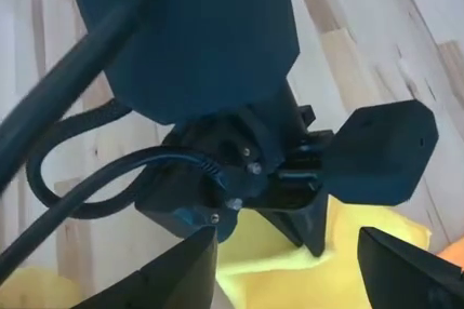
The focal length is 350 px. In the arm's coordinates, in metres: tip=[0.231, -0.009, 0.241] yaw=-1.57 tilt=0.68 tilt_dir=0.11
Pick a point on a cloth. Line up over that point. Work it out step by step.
Cloth: at (294, 292)
Going straight down, the gripper lands at: (288, 278)
Gap right in the image ≈ 0.006 m
Gap up in the image ≈ -0.013 m
Image right, in the arm's axes = (cos(yaw), sin(yaw)) = (cos(-1.57), sin(-1.57)) = (0.001, -1.000)
Image up, in the arm's axes = (-sin(yaw), cos(yaw)) = (1.000, 0.001)
Move = gap right · image right + gap up · image up = 0.006 · (0.001, -1.000) + (-0.013) · (1.000, 0.001) = (-0.013, -0.006) m
New position = tip + move = (0.231, -0.009) + (-0.013, -0.006) = (0.218, -0.015) m
Length of the move = √((-0.013)² + (-0.006)²) = 0.014 m
Lined up before the move (within 0.02 m)? 0.014 < 0.02, so yes
